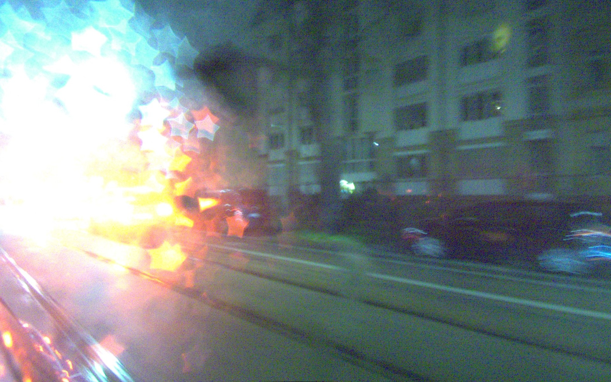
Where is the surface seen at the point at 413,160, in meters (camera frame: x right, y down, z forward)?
(6.85, -1.72, 19.30)

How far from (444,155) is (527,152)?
386 centimetres

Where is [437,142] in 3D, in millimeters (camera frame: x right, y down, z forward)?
(7827, -2640, 18216)

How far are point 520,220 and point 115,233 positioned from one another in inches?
487

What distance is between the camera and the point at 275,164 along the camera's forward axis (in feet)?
89.5

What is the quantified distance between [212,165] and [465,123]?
24801mm

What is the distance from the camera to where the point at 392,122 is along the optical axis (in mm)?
20072

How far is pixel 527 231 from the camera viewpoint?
6519 mm

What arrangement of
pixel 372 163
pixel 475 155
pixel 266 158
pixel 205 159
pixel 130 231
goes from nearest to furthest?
pixel 130 231, pixel 475 155, pixel 372 163, pixel 266 158, pixel 205 159

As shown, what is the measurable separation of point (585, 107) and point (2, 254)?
71.4ft

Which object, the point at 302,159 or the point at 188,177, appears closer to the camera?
the point at 302,159

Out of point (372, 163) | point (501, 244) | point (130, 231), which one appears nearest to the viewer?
point (501, 244)

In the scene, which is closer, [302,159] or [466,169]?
[466,169]

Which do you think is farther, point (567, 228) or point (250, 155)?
point (250, 155)

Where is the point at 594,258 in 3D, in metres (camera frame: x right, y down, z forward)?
(5.47, 1.24, 5.91)

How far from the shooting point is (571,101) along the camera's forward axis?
14.4 m

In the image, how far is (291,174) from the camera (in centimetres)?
2595

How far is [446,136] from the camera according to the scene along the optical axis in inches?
702

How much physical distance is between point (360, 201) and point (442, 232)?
1007 cm

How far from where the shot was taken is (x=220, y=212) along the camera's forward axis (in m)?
13.8

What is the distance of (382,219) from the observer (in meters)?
14.0

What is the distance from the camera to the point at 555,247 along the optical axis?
629 cm

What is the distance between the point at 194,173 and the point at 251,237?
2652 cm
